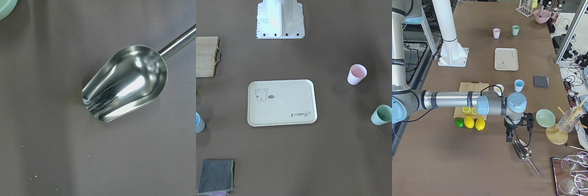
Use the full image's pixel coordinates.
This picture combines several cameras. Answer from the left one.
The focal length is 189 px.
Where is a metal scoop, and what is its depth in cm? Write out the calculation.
Pixel: (126, 84)
Endpoints: (132, 45), (166, 80)
Apparent size = √((166 - 132)² + (80 - 45)²) = 49 px
Actual size ≈ 7.7 cm
Distance from the camera = focal length · actual size / apparent size = 189 · 7.7 / 49 = 29.7 cm
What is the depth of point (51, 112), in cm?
34.2
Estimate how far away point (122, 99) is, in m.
0.314
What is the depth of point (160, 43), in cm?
33.9
